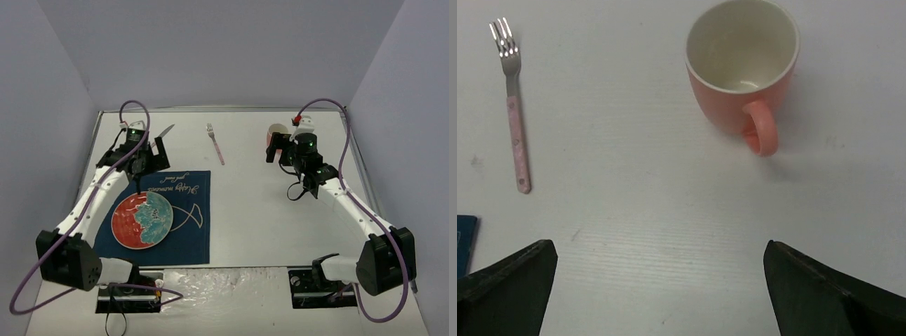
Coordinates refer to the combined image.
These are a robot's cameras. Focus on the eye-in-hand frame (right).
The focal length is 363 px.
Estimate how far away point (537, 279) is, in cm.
13.0
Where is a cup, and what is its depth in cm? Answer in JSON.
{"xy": [742, 56], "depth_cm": 29.9}
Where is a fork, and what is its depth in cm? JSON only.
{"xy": [512, 98], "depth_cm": 40.9}
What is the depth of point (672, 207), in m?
0.343
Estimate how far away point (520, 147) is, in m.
0.391
